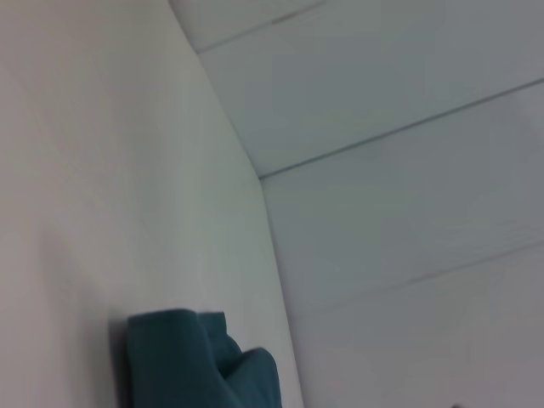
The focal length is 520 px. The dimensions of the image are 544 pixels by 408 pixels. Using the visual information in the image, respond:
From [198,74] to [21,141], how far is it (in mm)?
650

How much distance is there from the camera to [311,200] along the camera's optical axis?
117.9 centimetres

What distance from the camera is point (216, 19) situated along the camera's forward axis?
3.029ft

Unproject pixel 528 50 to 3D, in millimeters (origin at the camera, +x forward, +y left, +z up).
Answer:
(1071, -536, 322)

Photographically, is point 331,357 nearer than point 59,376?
No

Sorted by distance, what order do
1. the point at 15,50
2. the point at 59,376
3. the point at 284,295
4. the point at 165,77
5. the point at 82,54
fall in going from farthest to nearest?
the point at 284,295 > the point at 165,77 > the point at 82,54 > the point at 15,50 > the point at 59,376

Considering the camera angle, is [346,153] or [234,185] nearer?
[234,185]

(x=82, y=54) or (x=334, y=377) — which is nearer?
(x=82, y=54)

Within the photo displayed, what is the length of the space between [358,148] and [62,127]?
3.013 feet

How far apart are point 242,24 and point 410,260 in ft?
1.800

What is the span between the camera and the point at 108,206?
1.328ft

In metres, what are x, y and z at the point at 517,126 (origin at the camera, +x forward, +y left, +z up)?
(1.109, -0.532, 0.173)

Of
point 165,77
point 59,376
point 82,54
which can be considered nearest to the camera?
point 59,376

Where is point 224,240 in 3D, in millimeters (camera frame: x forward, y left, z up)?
(735, 59, -46)

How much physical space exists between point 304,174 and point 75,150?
2.870 feet

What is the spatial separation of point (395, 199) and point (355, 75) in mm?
274

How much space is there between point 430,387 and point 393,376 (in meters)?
0.061

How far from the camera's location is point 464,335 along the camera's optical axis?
2.959 ft

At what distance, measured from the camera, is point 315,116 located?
1.125 m

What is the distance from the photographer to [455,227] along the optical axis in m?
1.029

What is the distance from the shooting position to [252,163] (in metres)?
1.207

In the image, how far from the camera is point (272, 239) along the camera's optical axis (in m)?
1.153

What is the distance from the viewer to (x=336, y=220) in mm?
1126
